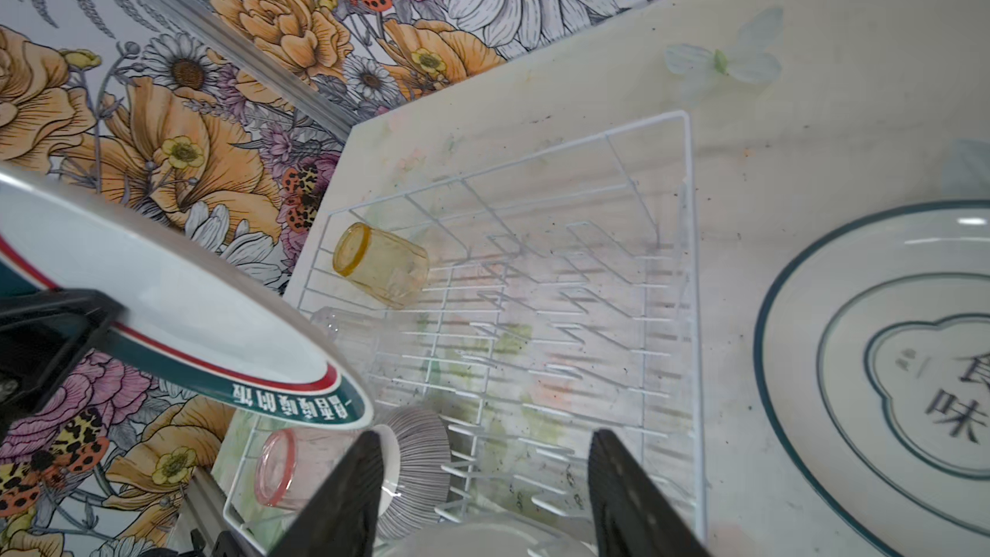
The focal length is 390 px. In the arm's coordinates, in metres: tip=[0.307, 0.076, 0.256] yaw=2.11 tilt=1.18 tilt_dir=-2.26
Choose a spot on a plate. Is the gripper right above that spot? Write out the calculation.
Plate: pixel (904, 330)
Spot straight below the gripper: (714, 484)
Offset right in the picture ≈ 0.120 m
Offset up in the picture ≈ 0.063 m
Picture right, in the arm's axes = (cos(yaw), sin(yaw)) = (cos(2.11), sin(2.11)) = (-0.513, 0.858)
Picture up, in the arm's axes = (-sin(yaw), cos(yaw)) = (-0.858, -0.513)
Move = offset right × picture right + offset up × picture up = 0.120 × (-0.513, 0.858) + 0.063 × (-0.858, -0.513) = (-0.116, 0.071) m
Goal = tip + move = (0.307, 0.076) + (-0.116, 0.071) = (0.191, 0.147) m
Length of the move = √((-0.116)² + 0.071²) = 0.136 m
Lined up (within 0.02 m)? 0.136 ≥ 0.02, so no
